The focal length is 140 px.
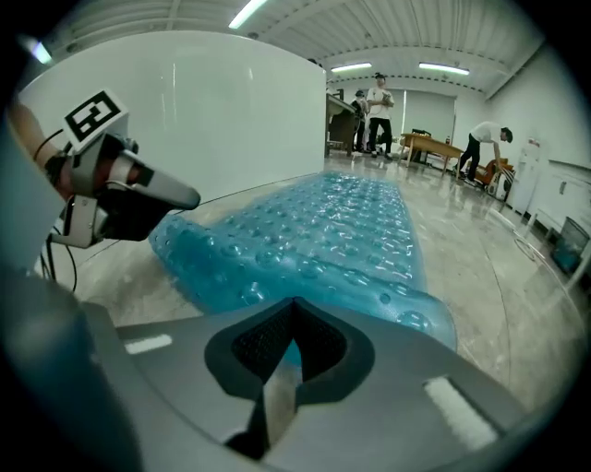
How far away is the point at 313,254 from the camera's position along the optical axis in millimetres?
205

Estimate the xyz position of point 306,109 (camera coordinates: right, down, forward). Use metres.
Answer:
(0.050, -0.552, 0.510)

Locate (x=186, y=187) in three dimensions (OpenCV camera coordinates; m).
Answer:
(-0.122, -0.050, 0.131)

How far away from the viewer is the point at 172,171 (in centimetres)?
29.9

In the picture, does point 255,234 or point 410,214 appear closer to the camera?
point 255,234

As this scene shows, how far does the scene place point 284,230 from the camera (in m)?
0.264

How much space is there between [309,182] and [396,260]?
1.446ft

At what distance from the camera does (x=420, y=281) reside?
0.150 meters

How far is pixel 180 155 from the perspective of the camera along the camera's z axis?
298mm

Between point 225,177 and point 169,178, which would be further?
point 225,177

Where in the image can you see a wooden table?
[433, 145]

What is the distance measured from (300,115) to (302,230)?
0.561 meters

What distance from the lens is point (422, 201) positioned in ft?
1.343

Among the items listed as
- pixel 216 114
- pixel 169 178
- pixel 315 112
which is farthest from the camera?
pixel 315 112

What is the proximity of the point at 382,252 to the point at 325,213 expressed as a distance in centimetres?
15.4

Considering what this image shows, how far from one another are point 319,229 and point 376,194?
1.058ft

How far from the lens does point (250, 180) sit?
49.0cm

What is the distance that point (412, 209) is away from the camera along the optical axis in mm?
342
